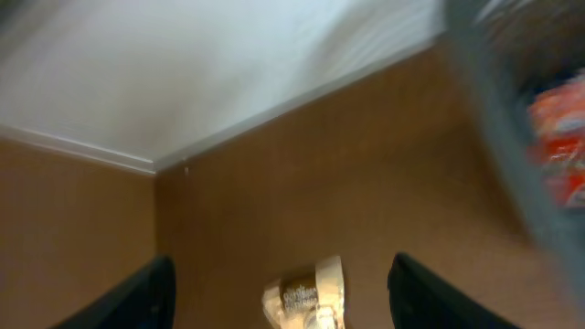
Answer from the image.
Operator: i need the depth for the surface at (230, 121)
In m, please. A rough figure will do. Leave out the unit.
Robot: 0.65
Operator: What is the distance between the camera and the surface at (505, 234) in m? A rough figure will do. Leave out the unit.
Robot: 0.40
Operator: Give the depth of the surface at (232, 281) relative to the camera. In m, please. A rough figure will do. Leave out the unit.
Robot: 0.57
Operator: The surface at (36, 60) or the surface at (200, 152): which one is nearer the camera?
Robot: surface at (36, 60)
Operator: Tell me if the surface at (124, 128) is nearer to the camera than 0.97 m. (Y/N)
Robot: Y
